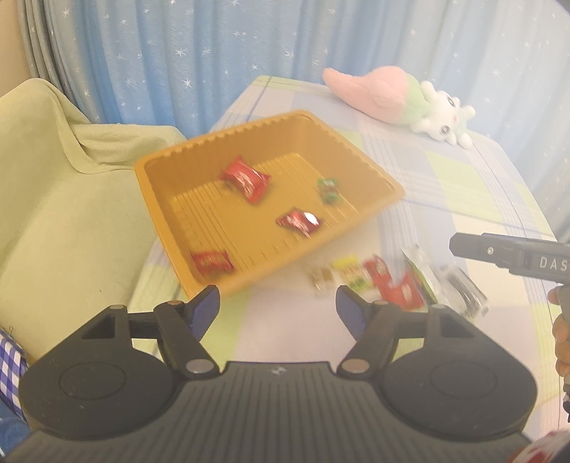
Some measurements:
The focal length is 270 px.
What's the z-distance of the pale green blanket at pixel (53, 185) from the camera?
76.5 cm
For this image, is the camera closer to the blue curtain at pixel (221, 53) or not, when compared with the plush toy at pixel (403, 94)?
No
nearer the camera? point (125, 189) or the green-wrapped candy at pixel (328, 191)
The green-wrapped candy at pixel (328, 191)
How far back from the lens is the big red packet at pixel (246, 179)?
33.5 cm
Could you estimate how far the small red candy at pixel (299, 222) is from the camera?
31.7 cm
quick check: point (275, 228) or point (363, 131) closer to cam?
Point (275, 228)
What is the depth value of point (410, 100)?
45.7 cm
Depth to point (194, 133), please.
89.1 cm
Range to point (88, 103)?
78.9 cm
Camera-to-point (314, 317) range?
25.9 cm
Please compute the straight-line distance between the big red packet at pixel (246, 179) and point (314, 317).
18.7 cm
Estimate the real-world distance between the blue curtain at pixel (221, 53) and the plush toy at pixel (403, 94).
55.0 cm
